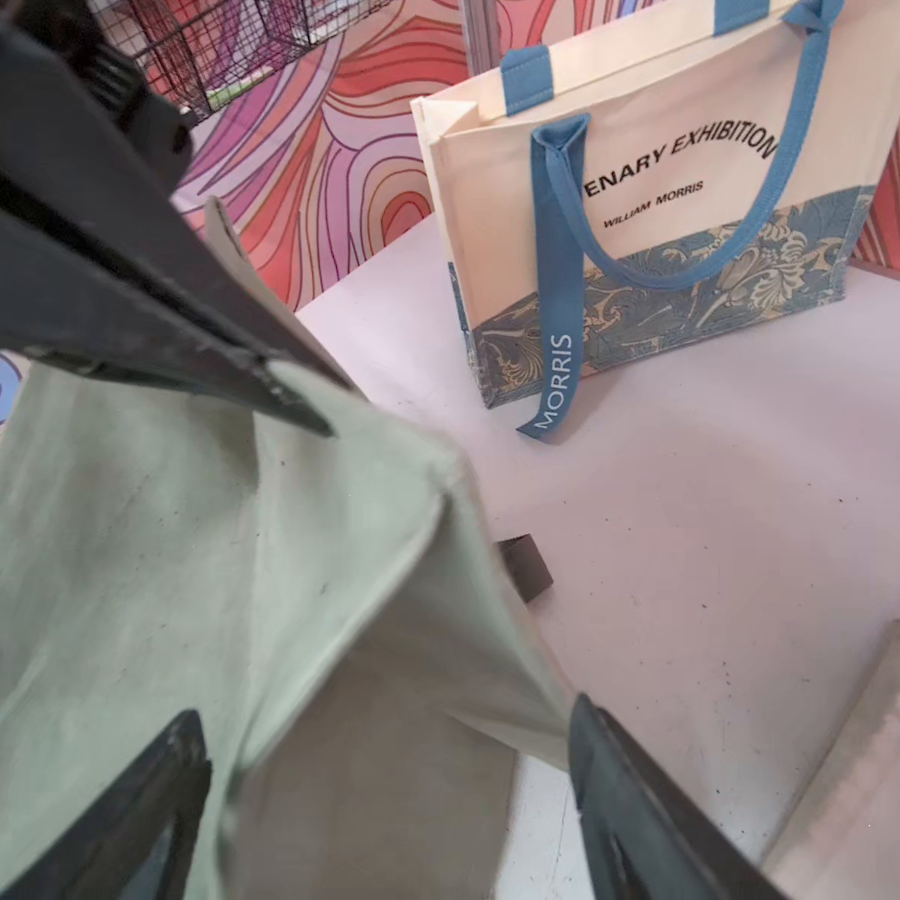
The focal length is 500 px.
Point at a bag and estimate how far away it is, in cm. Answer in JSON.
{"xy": [677, 145], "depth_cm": 38.2}
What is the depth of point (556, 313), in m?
0.455
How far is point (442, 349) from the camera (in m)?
0.603
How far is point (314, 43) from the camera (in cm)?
52.8
